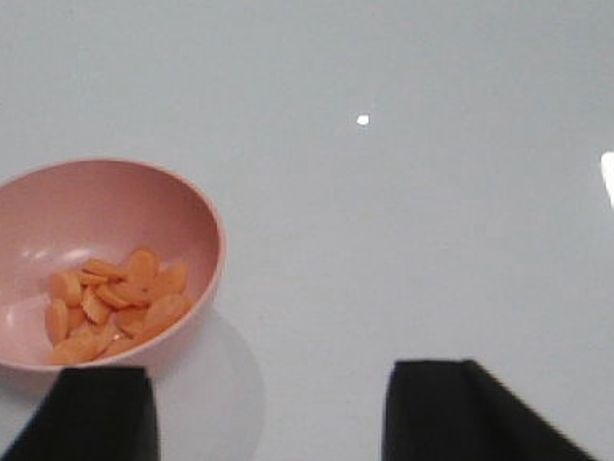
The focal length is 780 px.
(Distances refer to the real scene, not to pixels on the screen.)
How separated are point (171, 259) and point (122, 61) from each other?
22.9 cm

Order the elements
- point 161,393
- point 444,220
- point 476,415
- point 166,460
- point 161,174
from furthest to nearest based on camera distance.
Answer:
point 444,220 > point 161,174 > point 161,393 > point 166,460 > point 476,415

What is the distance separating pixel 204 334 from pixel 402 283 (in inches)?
4.34

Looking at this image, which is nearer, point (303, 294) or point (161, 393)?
point (161, 393)

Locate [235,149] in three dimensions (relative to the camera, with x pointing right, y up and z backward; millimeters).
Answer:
(-47, 53, -506)

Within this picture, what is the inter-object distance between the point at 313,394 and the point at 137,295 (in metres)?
0.099

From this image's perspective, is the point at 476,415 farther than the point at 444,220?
No

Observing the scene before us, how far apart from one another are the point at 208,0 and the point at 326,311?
0.345 metres

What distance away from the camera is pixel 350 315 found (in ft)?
1.346

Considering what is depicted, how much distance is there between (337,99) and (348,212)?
11.7 centimetres

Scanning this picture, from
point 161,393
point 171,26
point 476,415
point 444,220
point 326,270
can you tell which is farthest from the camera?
point 171,26

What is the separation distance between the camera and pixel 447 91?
56.1 cm

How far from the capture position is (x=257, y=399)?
371mm

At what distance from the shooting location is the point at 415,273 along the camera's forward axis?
1.424 feet

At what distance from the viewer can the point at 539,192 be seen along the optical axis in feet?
1.598

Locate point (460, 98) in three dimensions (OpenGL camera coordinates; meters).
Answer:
(0.107, 0.093, -0.557)

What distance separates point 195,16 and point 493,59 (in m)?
0.236

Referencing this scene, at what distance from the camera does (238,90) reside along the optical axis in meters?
0.555

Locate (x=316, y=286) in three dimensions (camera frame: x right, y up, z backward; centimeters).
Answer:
(0.5, -3.0, -42.3)

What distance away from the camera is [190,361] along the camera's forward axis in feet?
1.262

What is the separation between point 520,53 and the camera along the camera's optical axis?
23.65 inches

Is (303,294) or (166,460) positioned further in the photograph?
(303,294)

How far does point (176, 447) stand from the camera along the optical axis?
35.2 centimetres
